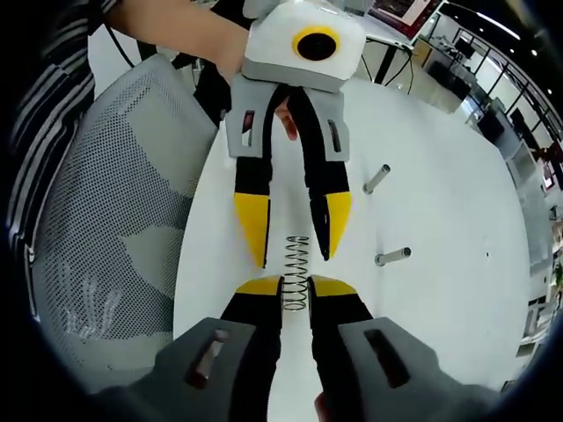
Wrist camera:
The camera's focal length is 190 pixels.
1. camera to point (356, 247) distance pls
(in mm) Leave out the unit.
228
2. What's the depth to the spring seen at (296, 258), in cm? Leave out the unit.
21.4
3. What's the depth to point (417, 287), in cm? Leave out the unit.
20.5
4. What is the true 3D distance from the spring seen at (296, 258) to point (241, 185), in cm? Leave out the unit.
13.4
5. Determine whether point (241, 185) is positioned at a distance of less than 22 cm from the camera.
yes
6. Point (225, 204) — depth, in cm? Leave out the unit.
23.6
